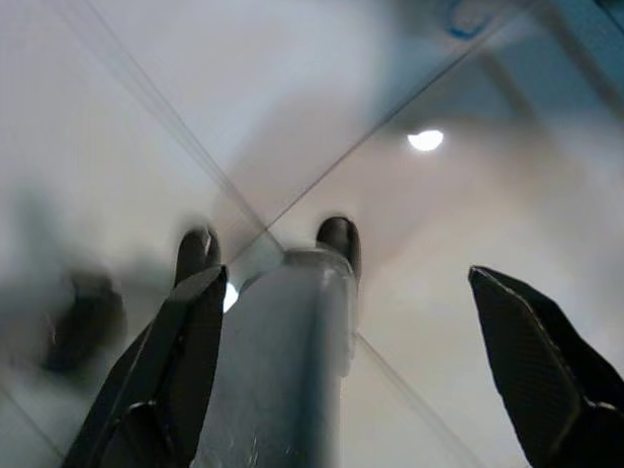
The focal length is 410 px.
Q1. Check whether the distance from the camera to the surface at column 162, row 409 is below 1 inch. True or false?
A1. False.

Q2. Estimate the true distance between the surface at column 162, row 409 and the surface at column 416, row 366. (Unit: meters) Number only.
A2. 0.597

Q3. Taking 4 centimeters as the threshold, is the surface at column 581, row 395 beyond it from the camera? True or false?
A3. True.

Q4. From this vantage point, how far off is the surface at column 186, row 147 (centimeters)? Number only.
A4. 61.8

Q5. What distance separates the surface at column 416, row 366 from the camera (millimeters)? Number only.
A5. 614

